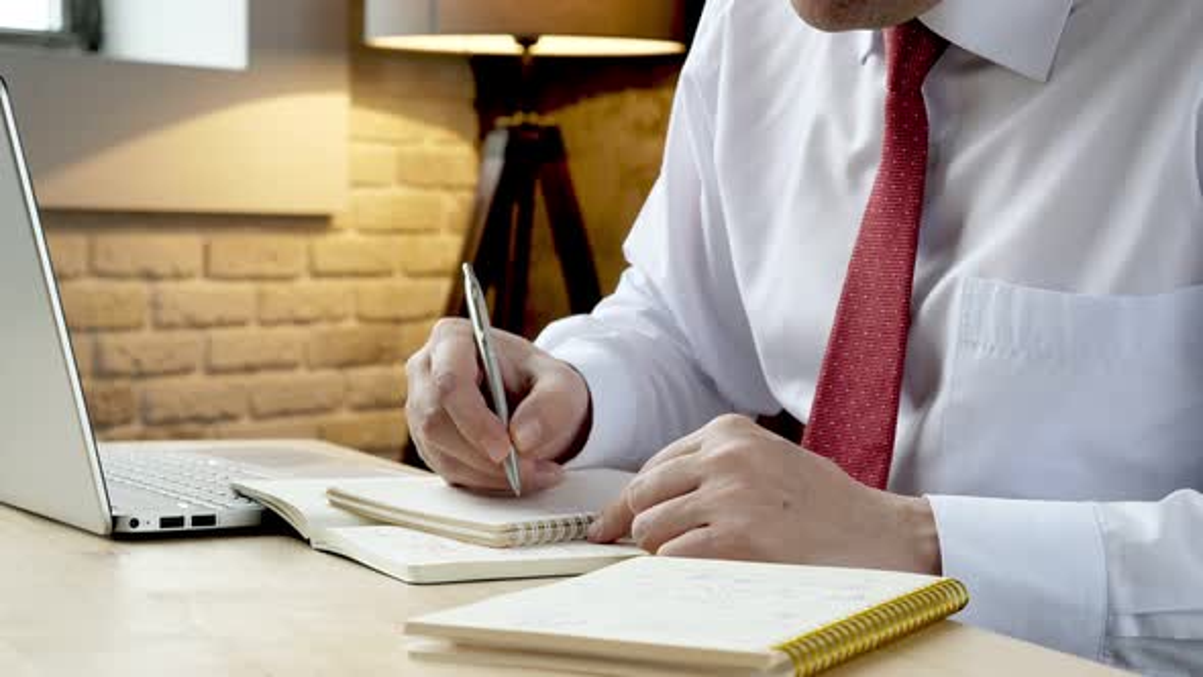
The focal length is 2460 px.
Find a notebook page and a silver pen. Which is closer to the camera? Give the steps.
Notebook page: pixel (675, 610), depth ≈ 102.6 cm
Silver pen: pixel (490, 363), depth ≈ 137.9 cm
Comparison: 102.6 < 137.9
Closer to the camera: notebook page
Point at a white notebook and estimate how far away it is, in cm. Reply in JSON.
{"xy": [414, 545], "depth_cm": 123.6}
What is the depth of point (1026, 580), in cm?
122.4
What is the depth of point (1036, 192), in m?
1.42
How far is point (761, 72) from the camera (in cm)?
165.9
